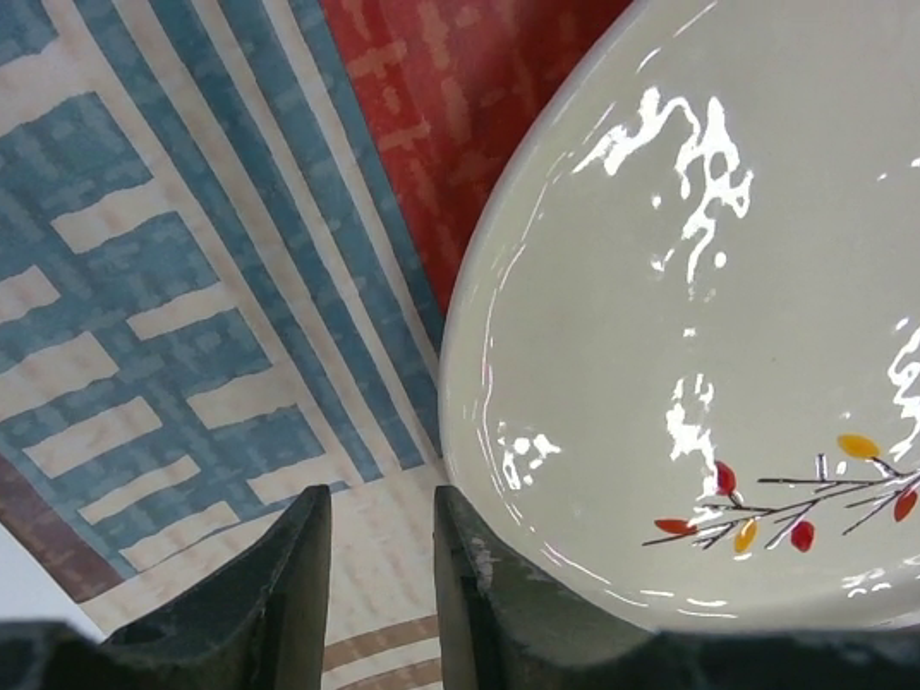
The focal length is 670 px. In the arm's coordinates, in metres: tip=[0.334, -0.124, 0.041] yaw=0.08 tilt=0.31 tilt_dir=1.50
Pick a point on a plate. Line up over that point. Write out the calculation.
Plate: at (685, 381)
Spot straight below the gripper: (374, 431)
Error right in the image ≈ 0.073 m
Error up in the image ≈ 0.017 m
Image right, in the arm's axes = (cos(yaw), sin(yaw)) = (cos(0.08), sin(0.08)) = (0.997, 0.080)
Image up, in the arm's axes = (-sin(yaw), cos(yaw)) = (-0.080, 0.997)
Move = error right × image right + error up × image up = 0.073 × (0.997, 0.080) + 0.017 × (-0.080, 0.997) = (0.071, 0.023) m
New position = tip + move = (0.334, -0.124) + (0.071, 0.023) = (0.405, -0.101) m
Distance to move = √(0.071² + 0.023²) = 0.075 m
Lined up before moving (within 0.02 m)? 0.075 ≥ 0.02, so no
